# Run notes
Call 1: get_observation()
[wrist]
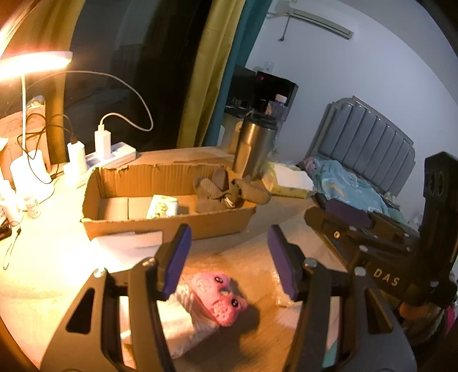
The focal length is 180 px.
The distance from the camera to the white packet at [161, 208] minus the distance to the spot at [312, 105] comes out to -144 centimetres.
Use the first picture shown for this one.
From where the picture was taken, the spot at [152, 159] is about 43 centimetres away.
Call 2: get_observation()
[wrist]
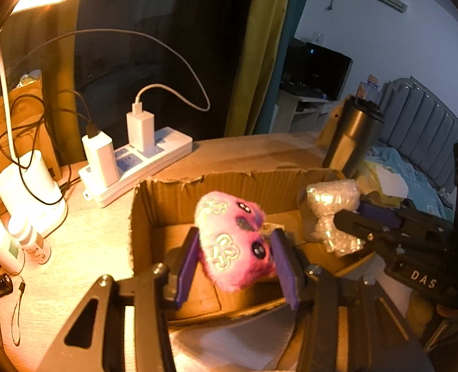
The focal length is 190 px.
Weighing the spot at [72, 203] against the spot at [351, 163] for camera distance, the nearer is the spot at [72, 203].
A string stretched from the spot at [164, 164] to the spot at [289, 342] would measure 29 centimetres.
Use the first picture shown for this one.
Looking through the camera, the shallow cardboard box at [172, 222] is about 21 centimetres away.
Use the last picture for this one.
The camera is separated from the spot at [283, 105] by 102 centimetres.
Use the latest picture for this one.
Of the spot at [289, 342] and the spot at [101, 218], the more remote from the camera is the spot at [101, 218].
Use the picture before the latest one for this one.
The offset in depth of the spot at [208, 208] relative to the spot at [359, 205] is -79 centimetres.
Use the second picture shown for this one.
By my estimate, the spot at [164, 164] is 28 centimetres from the camera.
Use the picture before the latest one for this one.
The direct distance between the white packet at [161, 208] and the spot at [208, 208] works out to 8 centimetres.
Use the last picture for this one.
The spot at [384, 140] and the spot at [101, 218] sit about 221 centimetres from each other.
